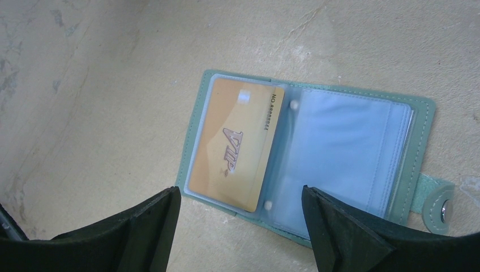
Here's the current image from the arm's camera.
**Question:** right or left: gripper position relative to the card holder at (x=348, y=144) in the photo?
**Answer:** left

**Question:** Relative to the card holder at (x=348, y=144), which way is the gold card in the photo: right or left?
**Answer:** left

